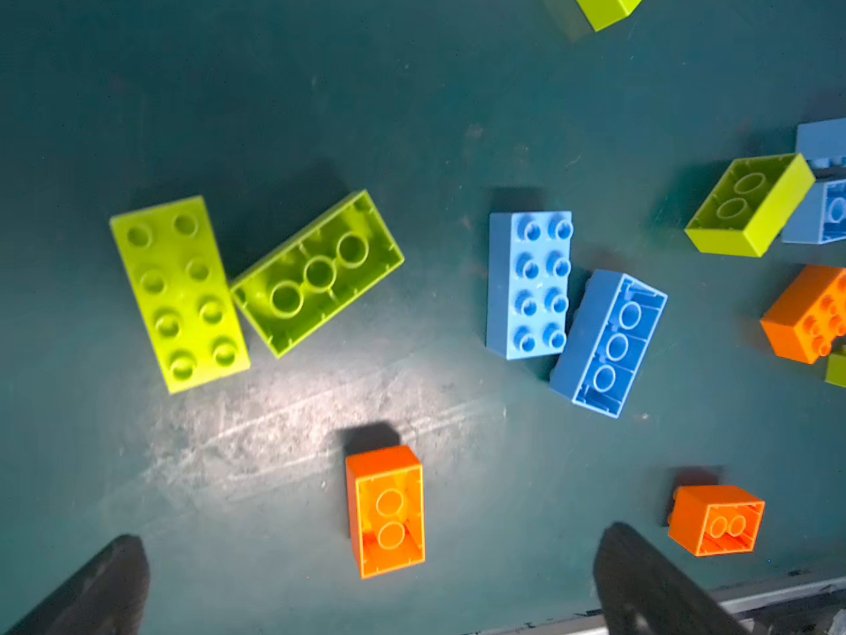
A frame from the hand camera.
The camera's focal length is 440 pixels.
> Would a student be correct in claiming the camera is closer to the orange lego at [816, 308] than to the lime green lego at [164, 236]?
no
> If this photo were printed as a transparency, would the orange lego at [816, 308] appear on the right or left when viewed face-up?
right
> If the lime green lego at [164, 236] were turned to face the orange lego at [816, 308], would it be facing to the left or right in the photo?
right
